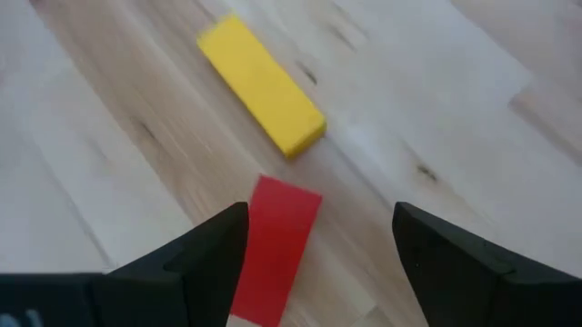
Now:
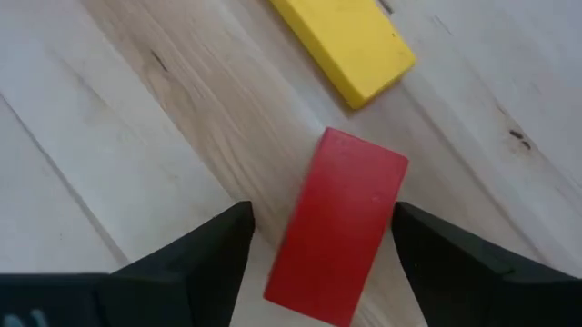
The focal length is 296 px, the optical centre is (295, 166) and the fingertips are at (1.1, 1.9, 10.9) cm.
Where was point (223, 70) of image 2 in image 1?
[191, 134]
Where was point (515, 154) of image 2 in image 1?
[423, 186]
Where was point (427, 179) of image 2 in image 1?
[353, 209]
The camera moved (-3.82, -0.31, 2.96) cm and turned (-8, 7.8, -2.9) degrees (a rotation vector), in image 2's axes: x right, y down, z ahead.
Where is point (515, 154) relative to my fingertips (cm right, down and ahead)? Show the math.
Same point in image 1: (423, 186)
Lens distortion: small
Corrected for the turn = (423, 186) rotated by (8, -7.8, 2.9) degrees = (377, 150)
Disparity in x = 377 - 515 = -138 px
Pixels from centre = 377 - 295 = 82 px
Depth = (focal length × move right - pixels from centre × move ahead) / disparity = (296 × (-3.82) - 82 × 2.96) / (-138) = (-1130.72 - 242.72) / (-138) = -1373.44 / (-138) = 10.0 cm
Right of the camera = (x - centre x) × depth / focal length = (515 - 295) × 10.0 / 296 = 7.4 cm
Down from the camera = (y - centre y) × depth / focal length = (154 - 166) × 10.0 / 296 = -0.4 cm
From the fingertips = (right, down, depth) - fingertips = (7.4, -0.4, 10.0) - (1.1, 1.9, 10.9) = (6.3, -2.3, -0.9) cm
Between the fingers? no
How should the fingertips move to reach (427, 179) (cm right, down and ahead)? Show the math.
Same point in image 1: (353, 209)
Lens distortion: small
Corrected for the turn = (353, 209) rotated by (8, -7.8, 2.9) degrees = (310, 169)
Disparity in x = 310 - 427 = -117 px
Pixels from centre = 310 - 295 = 15 px
Depth = (focal length × move right - pixels from centre × move ahead) / disparity = (296 × (-3.82) - 15 × 2.96) / (-117) = (-1130.72 - 44.4) / (-117) = -1175.12 / (-117) = 10.0 cm
Right of the camera = (x - centre x) × depth / focal length = (427 - 295) × 10.0 / 296 = 4.5 cm
Down from the camera = (y - centre y) × depth / focal length = (179 - 166) × 10.0 / 296 = 0.4 cm
From the fingertips = (right, down, depth) - fingertips = (4.5, 0.4, 10.0) - (1.1, 1.9, 10.9) = (3.4, -1.5, -0.9) cm
Between the fingers? maybe
